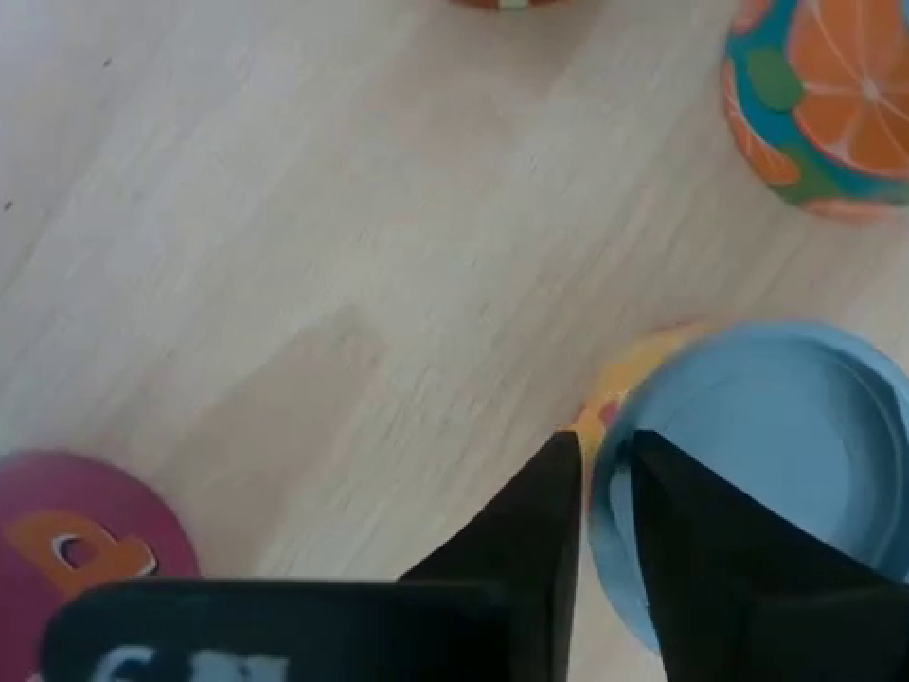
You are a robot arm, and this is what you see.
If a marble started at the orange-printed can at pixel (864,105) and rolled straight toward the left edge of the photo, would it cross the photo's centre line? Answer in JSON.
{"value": "yes"}
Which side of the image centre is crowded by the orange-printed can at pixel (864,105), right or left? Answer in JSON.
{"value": "right"}
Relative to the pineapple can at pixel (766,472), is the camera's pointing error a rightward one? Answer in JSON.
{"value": "no"}
